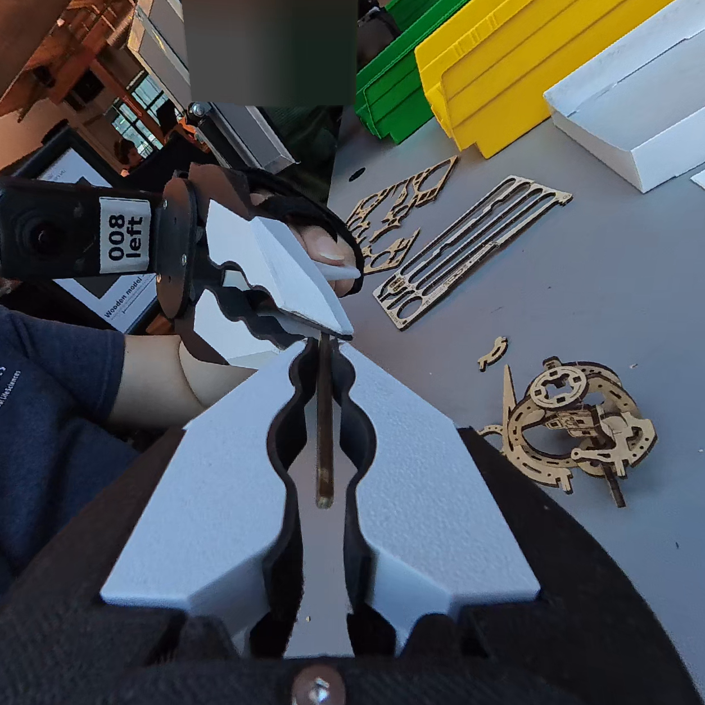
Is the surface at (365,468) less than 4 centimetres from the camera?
nope
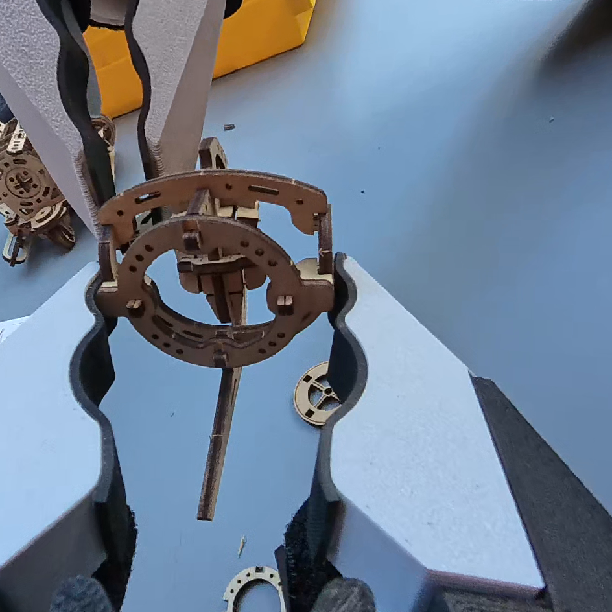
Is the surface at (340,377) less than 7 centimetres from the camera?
nope
